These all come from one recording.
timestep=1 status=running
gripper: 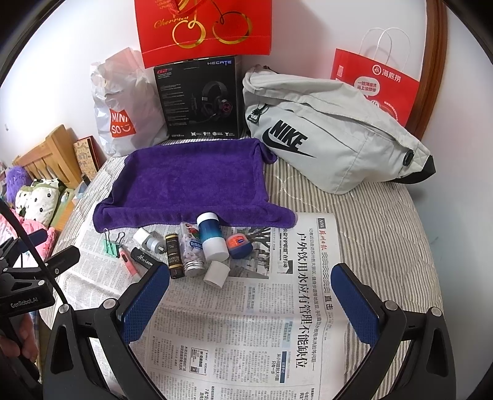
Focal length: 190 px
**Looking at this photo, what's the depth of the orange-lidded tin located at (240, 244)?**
about 274 mm

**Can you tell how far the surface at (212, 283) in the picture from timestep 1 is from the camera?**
about 241 mm

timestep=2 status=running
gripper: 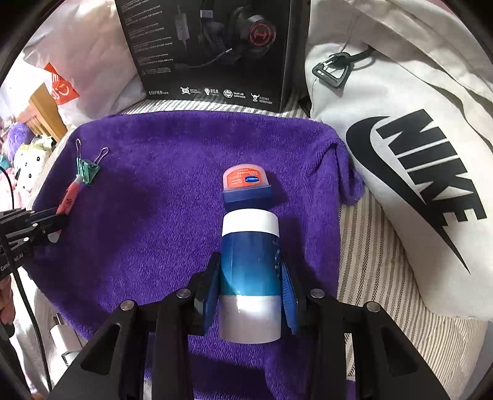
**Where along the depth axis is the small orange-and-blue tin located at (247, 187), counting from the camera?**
about 128 mm

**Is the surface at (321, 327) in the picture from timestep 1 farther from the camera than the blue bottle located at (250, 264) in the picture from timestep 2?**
yes

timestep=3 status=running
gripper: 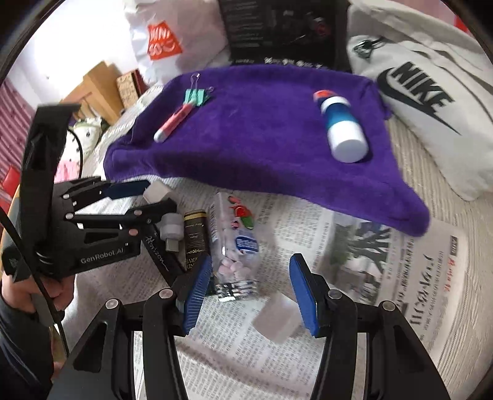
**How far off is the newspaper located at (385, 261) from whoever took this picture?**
about 126 mm

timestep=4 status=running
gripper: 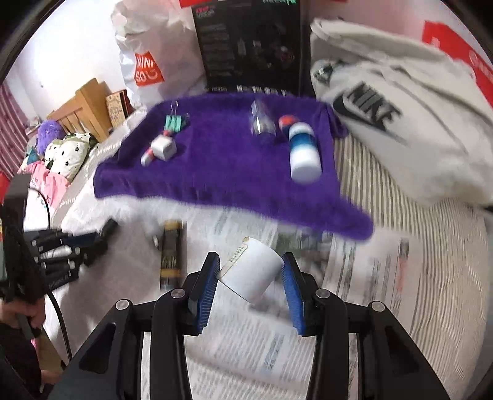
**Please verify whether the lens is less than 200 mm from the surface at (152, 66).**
no

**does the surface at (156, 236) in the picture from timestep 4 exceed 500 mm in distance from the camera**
no

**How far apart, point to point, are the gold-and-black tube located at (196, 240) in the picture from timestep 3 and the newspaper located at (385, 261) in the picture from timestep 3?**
about 164 mm

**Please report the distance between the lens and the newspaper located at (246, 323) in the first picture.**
about 206 mm

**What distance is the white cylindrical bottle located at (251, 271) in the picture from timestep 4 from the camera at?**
about 96 mm

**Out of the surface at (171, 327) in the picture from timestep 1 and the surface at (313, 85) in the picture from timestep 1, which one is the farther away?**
the surface at (313, 85) in the picture from timestep 1

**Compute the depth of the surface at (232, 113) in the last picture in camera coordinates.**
about 305 mm

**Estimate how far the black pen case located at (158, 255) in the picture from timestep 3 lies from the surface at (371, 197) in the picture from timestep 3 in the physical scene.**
about 186 mm

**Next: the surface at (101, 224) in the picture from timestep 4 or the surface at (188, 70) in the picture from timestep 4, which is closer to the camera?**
the surface at (101, 224) in the picture from timestep 4

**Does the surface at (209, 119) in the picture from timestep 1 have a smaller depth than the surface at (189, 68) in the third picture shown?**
no

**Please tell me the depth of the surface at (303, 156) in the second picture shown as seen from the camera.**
about 147 mm

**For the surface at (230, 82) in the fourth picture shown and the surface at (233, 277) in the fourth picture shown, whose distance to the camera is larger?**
the surface at (230, 82) in the fourth picture shown

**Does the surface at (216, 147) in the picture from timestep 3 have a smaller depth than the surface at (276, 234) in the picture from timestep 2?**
no

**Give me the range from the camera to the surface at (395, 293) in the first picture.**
about 227 mm

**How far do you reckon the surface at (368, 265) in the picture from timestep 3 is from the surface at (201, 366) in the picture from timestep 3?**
about 154 mm

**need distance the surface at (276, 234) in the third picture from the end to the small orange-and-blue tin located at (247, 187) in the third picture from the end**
about 40 mm

